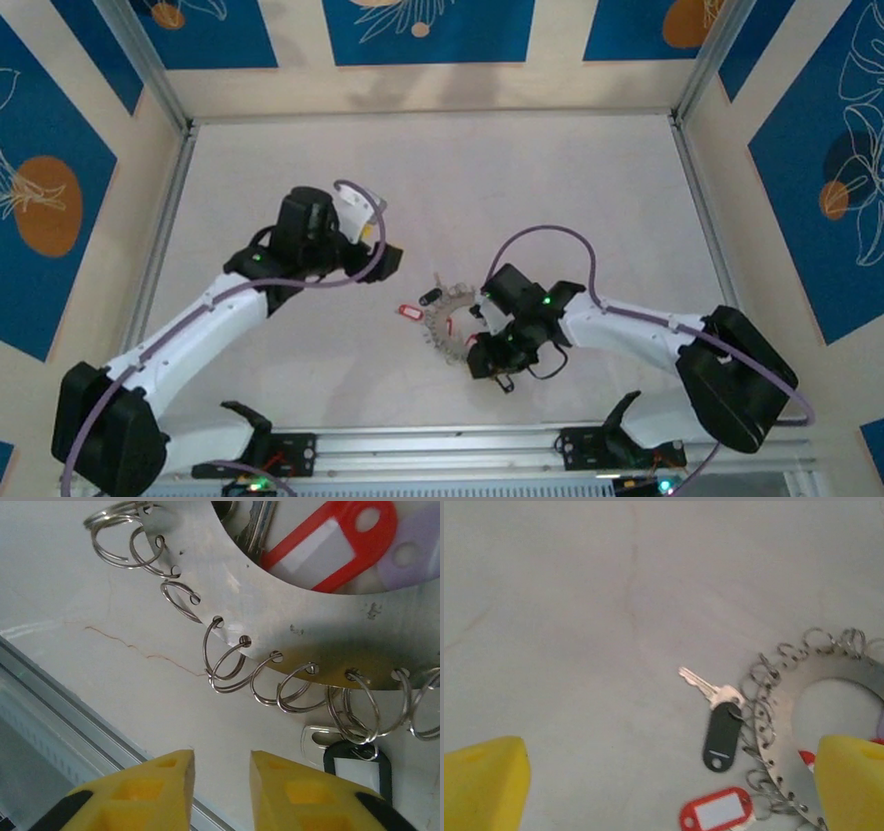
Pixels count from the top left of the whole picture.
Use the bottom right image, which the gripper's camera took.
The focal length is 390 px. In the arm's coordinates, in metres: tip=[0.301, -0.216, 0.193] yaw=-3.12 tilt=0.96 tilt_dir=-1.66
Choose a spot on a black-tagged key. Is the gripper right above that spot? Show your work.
Black-tagged key: at (720, 734)
Spot straight below the gripper: (629, 799)
Gap right in the picture ~ 0.061 m
Gap up in the picture ~ 0.041 m
Picture right, in the arm's axes = (cos(yaw), sin(yaw)) = (cos(-3.12), sin(-3.12)) = (-1.000, -0.022)
Picture up, in the arm's axes = (-sin(yaw), cos(yaw)) = (0.022, -1.000)
Move = gap right * picture right + gap up * picture up = 0.061 * (-1.000, -0.022) + 0.041 * (0.022, -1.000) = (-0.060, -0.042) m
Goal = tip + move = (0.301, -0.216) + (-0.060, -0.042) = (0.241, -0.258) m
Length of the move = sqrt((-0.060)**2 + (-0.042)**2) = 0.073 m
Lined up (within 0.02 m)? 0.073 >= 0.02, so no
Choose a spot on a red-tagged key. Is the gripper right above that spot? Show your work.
Red-tagged key: at (715, 811)
Spot straight below the gripper: (629, 799)
Gap right in the picture ~ 0.055 m
Gap up in the picture ~ -0.007 m
Picture right, in the arm's axes = (cos(yaw), sin(yaw)) = (cos(-3.12), sin(-3.12)) = (-1.000, -0.022)
Picture up, in the arm's axes = (-sin(yaw), cos(yaw)) = (0.022, -1.000)
Move = gap right * picture right + gap up * picture up = 0.055 * (-1.000, -0.022) + (-0.007) * (0.022, -1.000) = (-0.055, 0.006) m
Goal = tip + move = (0.301, -0.216) + (-0.055, 0.006) = (0.246, -0.210) m
Length of the move = sqrt((-0.055)**2 + 0.006**2) = 0.055 m
Lined up (within 0.02 m)? 0.055 >= 0.02, so no
